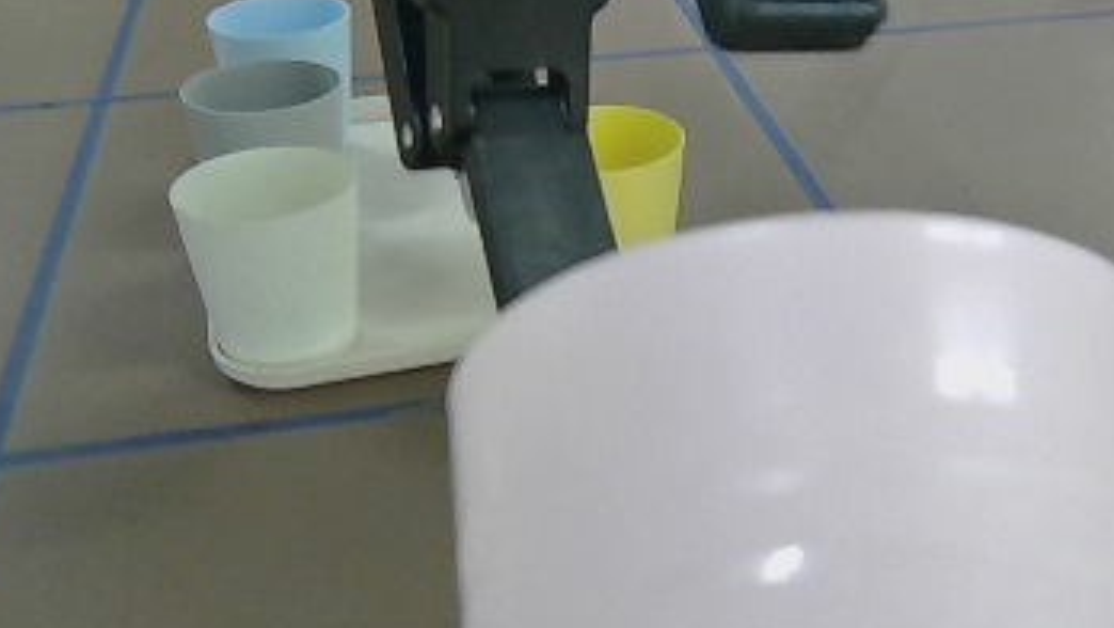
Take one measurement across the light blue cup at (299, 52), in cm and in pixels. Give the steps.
True size ≈ 7.0 cm
Edge pixels: (216, 52), (350, 52)
Size in pixels = 350 - 216 = 134 px
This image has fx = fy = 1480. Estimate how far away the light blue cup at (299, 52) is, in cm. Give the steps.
Distance = focal length * true size / size in pixels = 1480 * 7.0 / 134 = 77.3 cm
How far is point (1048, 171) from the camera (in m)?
0.835
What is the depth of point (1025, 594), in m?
0.117
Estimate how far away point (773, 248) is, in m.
0.123
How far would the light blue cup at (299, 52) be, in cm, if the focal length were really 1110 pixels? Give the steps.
Distance = focal length * true size / size in pixels = 1110 * 7.0 / 134 = 58.0 cm
